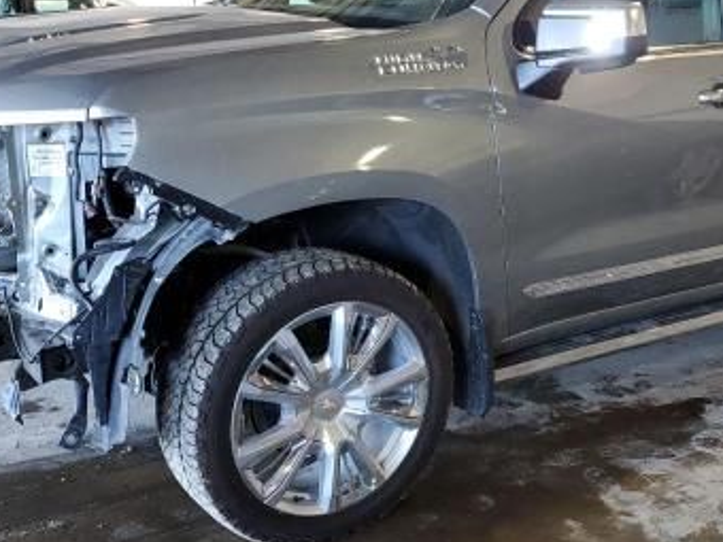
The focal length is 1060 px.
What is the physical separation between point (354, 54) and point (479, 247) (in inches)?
25.3

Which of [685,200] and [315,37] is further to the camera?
[685,200]

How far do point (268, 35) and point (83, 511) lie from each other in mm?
1488

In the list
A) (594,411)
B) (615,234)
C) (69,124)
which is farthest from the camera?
(594,411)

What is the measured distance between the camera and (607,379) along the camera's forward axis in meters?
4.07

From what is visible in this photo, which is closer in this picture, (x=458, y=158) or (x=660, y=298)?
(x=458, y=158)

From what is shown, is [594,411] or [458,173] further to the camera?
[594,411]

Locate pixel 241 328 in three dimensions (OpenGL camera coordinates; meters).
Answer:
(-0.29, -0.14, -2.64)

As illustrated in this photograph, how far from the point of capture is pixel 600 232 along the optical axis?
317 cm

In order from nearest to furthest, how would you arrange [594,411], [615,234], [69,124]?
1. [69,124]
2. [615,234]
3. [594,411]

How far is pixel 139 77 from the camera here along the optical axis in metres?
2.51

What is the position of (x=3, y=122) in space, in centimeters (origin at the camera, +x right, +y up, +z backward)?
(-82, 34, -254)

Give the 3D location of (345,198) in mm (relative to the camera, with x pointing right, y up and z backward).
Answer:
(-38, 184, -2713)

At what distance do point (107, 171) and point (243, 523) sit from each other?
96 centimetres

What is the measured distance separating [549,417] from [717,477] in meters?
0.68

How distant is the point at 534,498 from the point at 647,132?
1160 mm

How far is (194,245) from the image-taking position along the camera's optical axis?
8.60ft

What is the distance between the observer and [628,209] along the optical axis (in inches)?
126

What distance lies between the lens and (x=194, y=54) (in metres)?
2.65

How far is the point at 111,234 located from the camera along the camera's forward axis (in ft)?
8.70

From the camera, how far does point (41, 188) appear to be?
8.95 feet

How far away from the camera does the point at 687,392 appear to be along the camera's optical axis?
3930 millimetres

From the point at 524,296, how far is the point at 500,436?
27.3 inches
